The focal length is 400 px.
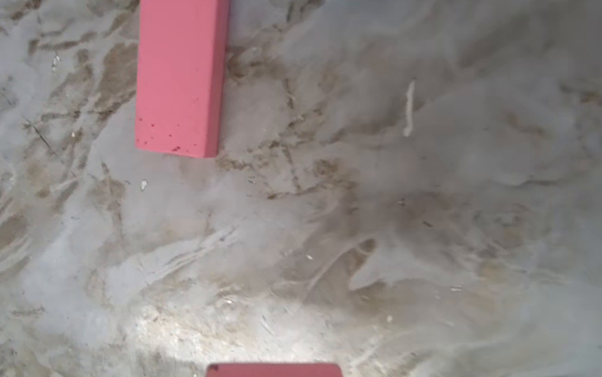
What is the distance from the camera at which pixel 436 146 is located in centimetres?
15.5

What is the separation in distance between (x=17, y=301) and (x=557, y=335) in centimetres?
23.7

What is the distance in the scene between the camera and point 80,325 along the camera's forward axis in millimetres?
176

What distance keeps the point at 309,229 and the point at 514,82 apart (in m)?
0.088

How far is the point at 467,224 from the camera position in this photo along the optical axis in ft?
0.512

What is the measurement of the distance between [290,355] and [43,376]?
0.412ft

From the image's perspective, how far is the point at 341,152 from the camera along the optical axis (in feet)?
0.520

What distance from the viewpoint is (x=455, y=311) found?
15.9 centimetres

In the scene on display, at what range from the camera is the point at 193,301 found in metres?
0.169

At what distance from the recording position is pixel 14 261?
17.7 centimetres

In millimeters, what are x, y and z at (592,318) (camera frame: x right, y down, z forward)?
(110, 47, 154)

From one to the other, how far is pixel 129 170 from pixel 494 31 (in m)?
0.148

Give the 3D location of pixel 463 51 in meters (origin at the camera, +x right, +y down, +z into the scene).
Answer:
(0.057, -0.044, 0.152)

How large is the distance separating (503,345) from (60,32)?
0.706ft

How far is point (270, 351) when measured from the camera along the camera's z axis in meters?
0.168

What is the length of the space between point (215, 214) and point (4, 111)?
10.3 centimetres

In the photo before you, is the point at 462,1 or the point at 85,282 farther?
the point at 85,282

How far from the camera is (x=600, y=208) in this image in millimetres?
151

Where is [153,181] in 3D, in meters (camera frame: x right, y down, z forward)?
(-0.063, -0.002, 0.167)

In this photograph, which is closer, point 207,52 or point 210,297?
point 207,52
